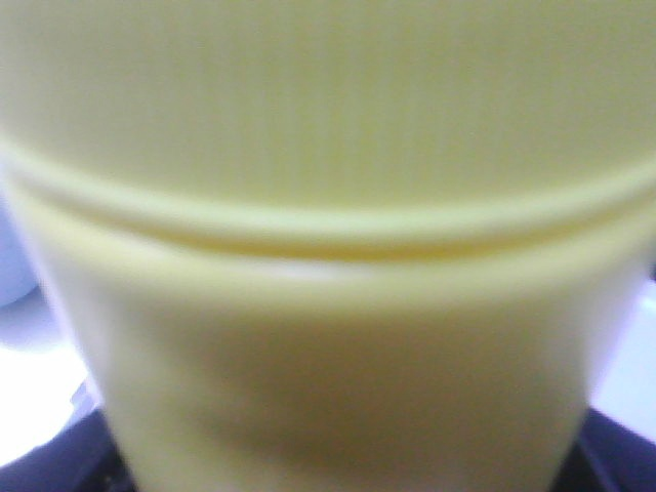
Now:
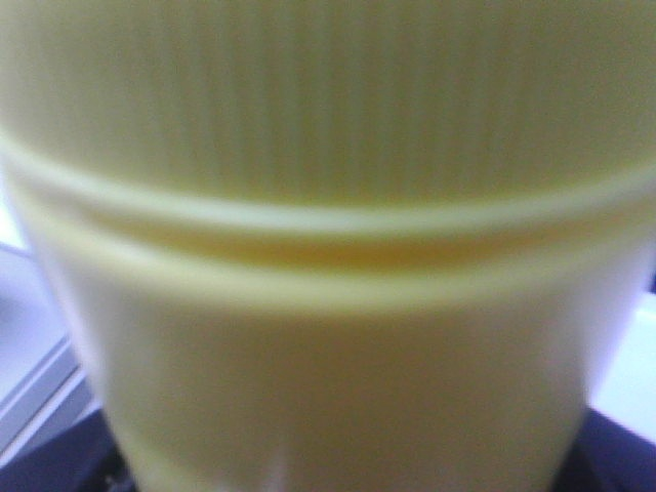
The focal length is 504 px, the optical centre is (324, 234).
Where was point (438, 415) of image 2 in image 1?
on the gripper
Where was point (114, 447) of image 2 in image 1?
on the gripper
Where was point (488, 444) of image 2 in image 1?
on the gripper
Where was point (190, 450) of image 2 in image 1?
on the gripper
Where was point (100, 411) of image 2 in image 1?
on the gripper
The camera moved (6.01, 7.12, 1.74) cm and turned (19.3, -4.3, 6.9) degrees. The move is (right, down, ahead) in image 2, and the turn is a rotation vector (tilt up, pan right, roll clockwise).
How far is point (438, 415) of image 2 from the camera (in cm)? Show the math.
In image 1: it moves with the camera, so can't triangulate
Estimated depth ~ 7.7 cm
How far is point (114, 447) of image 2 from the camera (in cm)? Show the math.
In image 1: it moves with the camera, so can't triangulate
Estimated depth ~ 6.9 cm
